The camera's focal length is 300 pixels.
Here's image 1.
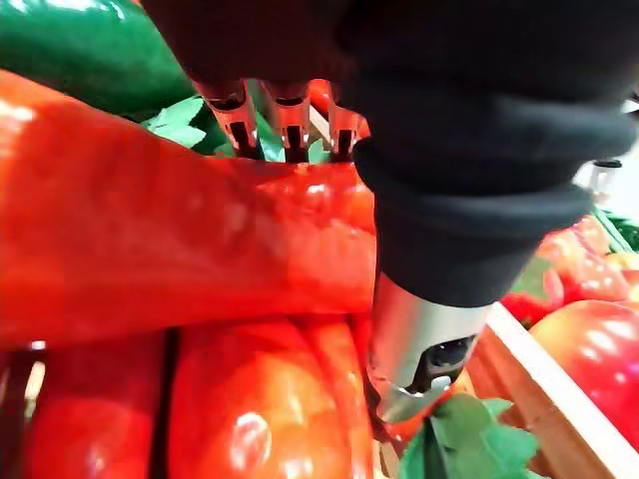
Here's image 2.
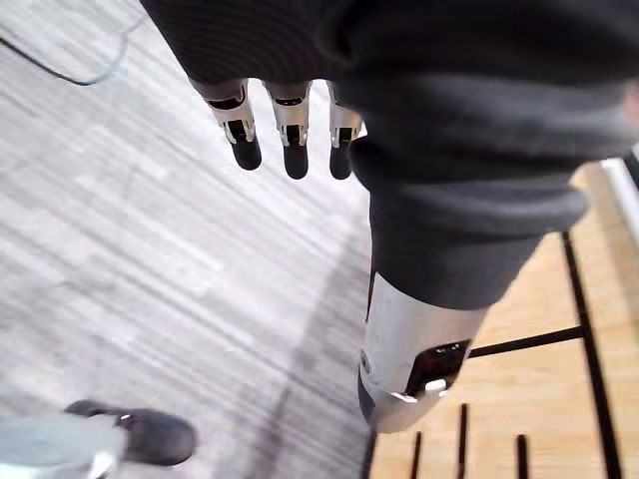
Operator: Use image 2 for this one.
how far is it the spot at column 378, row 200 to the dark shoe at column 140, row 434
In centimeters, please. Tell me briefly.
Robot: Roughly 56.5 cm.
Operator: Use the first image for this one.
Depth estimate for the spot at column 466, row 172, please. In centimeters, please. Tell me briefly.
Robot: Roughly 5.4 cm.
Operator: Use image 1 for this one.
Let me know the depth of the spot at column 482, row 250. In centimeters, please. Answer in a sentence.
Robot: I'd estimate 6.4 cm.
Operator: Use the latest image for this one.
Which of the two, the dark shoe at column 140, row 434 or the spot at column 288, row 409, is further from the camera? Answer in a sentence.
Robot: I think the spot at column 288, row 409.
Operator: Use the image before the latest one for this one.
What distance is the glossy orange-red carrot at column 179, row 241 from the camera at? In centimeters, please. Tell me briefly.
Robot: 8.7 cm from the camera.
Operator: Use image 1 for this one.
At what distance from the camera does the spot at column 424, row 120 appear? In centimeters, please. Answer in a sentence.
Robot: The spot at column 424, row 120 sits about 5.0 cm away.
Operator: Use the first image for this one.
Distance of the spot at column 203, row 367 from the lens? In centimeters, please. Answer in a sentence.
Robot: I'd estimate 9.8 cm.
